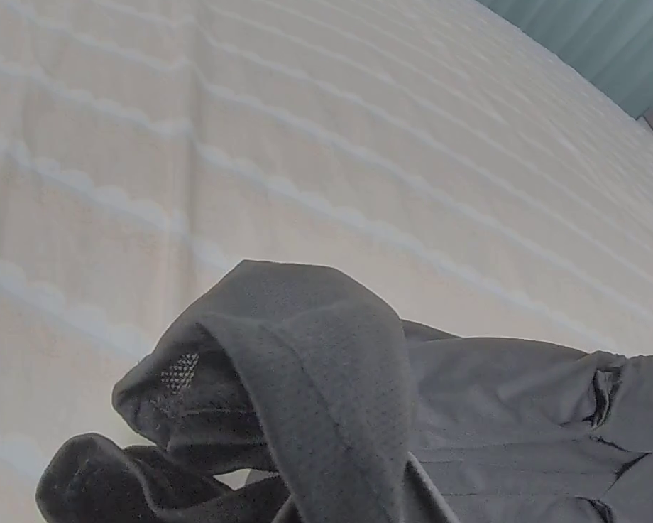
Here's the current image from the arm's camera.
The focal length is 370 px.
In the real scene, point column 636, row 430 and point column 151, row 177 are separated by 0.448m, point to point.
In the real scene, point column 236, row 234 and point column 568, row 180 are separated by 0.488m, point to point.
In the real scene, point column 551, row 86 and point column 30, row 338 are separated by 0.986m, point to point.
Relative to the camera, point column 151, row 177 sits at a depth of 0.240m.
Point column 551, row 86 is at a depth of 0.719m.
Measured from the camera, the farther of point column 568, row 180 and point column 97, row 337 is point column 568, row 180.
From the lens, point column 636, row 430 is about 0.243m away.
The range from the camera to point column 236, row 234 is 0.241m.
